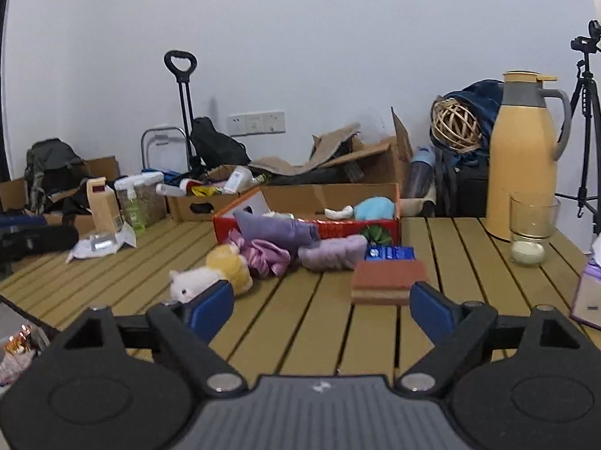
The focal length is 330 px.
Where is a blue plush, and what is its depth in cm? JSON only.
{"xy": [377, 207], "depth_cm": 67.2}
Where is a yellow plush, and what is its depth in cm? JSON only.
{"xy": [224, 259], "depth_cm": 43.9}
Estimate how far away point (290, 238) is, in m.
0.488
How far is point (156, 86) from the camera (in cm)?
134.8
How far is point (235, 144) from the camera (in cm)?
117.4
